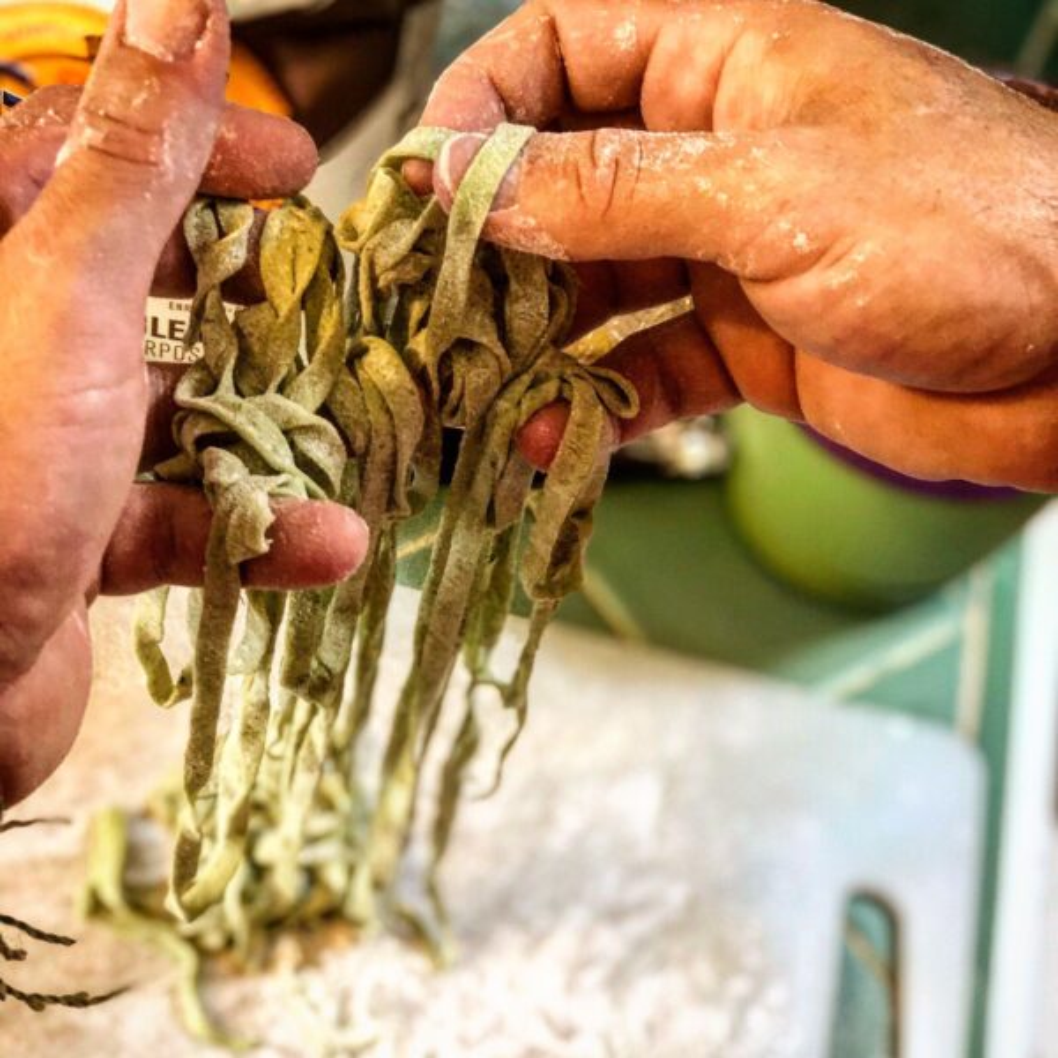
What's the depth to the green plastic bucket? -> 809 mm.
